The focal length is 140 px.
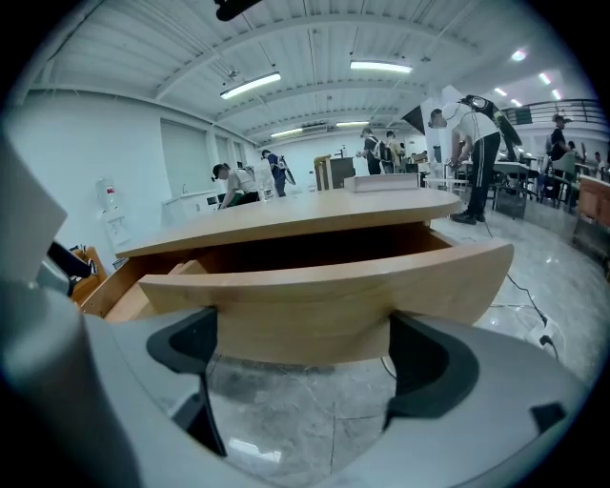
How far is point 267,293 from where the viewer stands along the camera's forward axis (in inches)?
2.80

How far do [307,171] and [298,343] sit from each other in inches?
230.72

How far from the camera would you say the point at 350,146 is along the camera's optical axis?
15.434ft

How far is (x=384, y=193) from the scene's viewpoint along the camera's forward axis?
261 mm

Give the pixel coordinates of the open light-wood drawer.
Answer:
(324, 296)

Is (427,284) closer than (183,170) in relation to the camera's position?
Yes

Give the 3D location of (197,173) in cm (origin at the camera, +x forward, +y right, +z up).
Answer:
(285.2, -255.8, 162.4)

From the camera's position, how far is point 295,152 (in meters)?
5.017

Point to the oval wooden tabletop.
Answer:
[287, 213]

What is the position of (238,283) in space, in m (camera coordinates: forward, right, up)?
(0.073, -0.035, -0.024)

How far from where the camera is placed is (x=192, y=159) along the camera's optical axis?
2.628 m

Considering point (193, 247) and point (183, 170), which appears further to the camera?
point (183, 170)

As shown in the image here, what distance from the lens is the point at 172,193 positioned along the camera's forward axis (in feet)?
7.100

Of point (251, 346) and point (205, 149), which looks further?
point (205, 149)

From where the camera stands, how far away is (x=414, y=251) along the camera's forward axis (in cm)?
18.2

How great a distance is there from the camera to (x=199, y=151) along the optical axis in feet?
9.312

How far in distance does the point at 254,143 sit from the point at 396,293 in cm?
647.6

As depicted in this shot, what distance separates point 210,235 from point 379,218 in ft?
0.621

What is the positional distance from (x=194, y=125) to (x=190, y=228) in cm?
418.8
